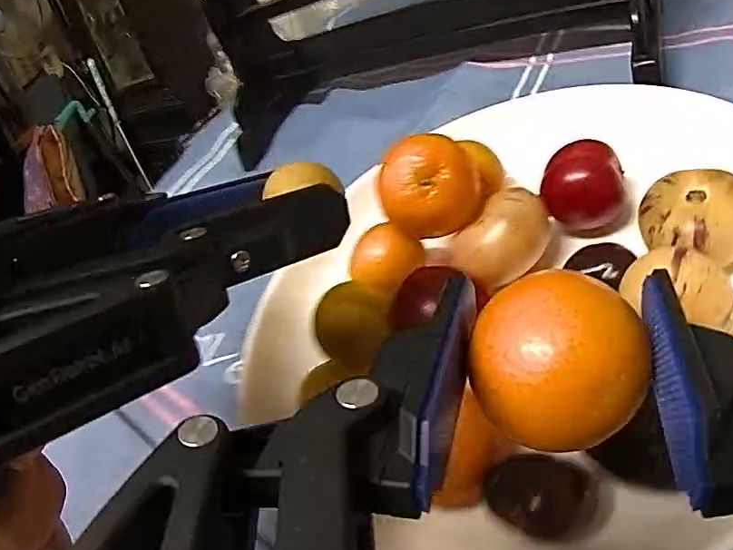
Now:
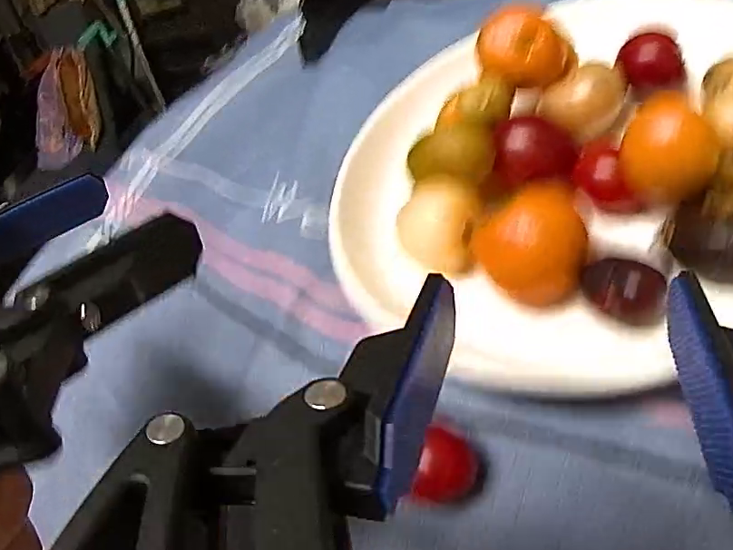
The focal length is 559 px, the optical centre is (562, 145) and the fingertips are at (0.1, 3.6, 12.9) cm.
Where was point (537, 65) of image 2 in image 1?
[444, 207]
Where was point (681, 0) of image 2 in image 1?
[622, 93]
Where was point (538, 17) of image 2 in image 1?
[449, 139]
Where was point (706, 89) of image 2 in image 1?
[643, 224]
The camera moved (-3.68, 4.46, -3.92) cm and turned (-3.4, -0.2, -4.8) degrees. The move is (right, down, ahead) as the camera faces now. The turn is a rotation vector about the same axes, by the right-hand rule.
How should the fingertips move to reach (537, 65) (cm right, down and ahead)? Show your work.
In image 1: (444, 207)
Lens distortion: small
Without the rotation = (444, 207) rotated by (3.4, 0.2, 4.8) degrees = (443, 164)
Disparity in y = 164 - 65 = 99 px
Pixels from centre = 164 - 145 = 19 px
Depth = (focal length * move down - pixels from centre * move ahead) / disparity = (559 * 4.46 - 19 * (-3.92)) / 99 = (2493.14 - (-74.48)) / 99 = 2567.62 / 99 = 25.9 cm
Right of the camera = (x - centre x) * depth / focal length = (537 - 562) * 25.9 / 559 = -1.2 cm
Down from the camera = (y - centre y) * depth / focal length = (65 - 145) * 25.9 / 559 = -3.7 cm
From the fingertips = (right, down, depth) - fingertips = (-1.2, -3.7, 25.9) - (0.1, 3.6, 12.9) = (-1.3, -7.3, 13.0) cm
Is that point where the fingertips would close? no
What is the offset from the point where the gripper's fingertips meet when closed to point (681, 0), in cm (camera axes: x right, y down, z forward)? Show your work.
In image 1: (622, 93)
Lens distortion: too large to triangulate
Depth by eye ~ 32.1 cm
Right of the camera ~ 7.1 cm
Down from the camera ~ -8.7 cm
From the fingertips = (right, down, depth) - fingertips = (7.1, -8.7, 32.1) - (0.1, 3.6, 12.9) = (7.0, -12.3, 19.2) cm
Is that point where the fingertips would close? no
